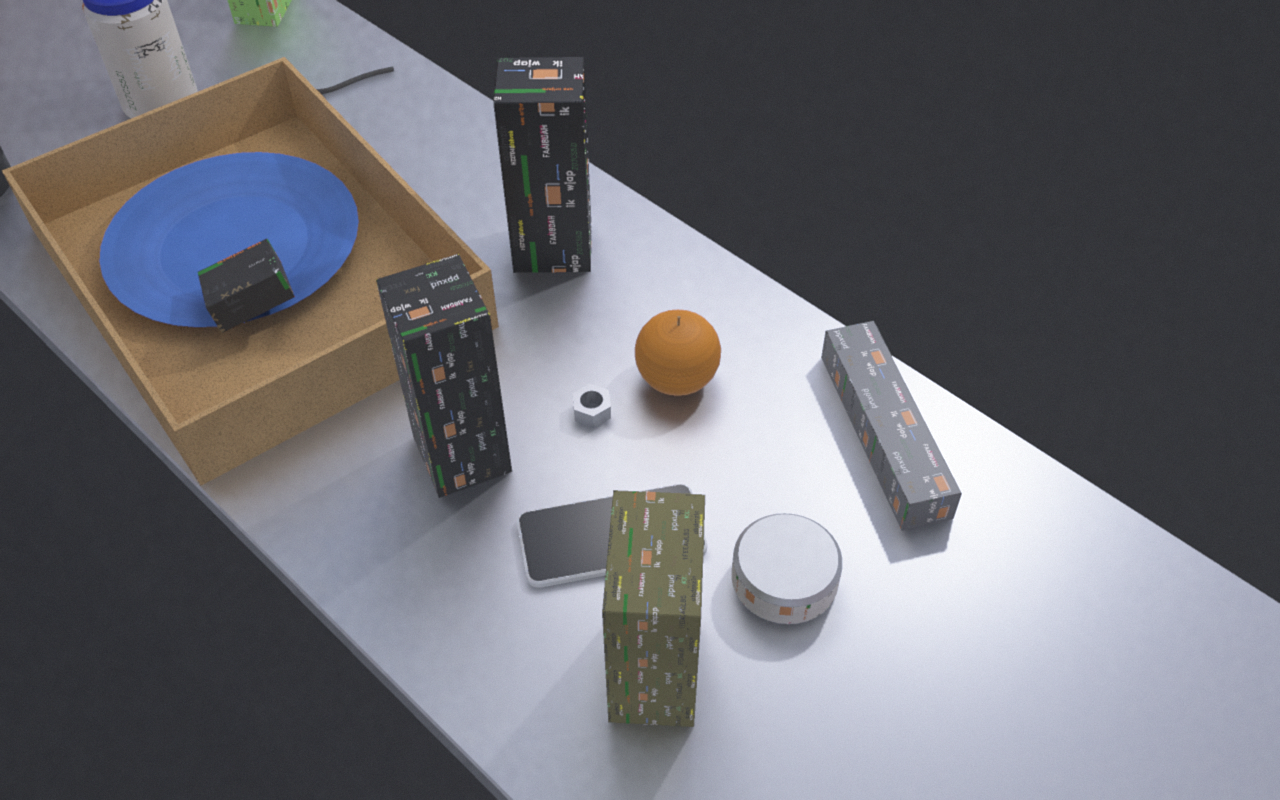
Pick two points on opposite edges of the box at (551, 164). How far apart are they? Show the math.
Real size ~ 7.8 cm
Edges: (501, 167), (588, 162)
Size in the image = sqrt((588 - 501)**2 + (167 - 162)**2) = 87 px
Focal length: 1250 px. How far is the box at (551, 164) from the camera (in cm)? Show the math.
Depth = focal length * real size / size in the image = 1250 * 7.8 / 87 = 112.1 cm
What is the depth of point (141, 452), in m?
2.253
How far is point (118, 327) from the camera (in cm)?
116.4
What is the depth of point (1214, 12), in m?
3.110
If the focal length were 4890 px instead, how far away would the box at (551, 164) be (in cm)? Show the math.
Depth = focal length * real size / size in the image = 4890 * 7.8 / 87 = 438.4 cm
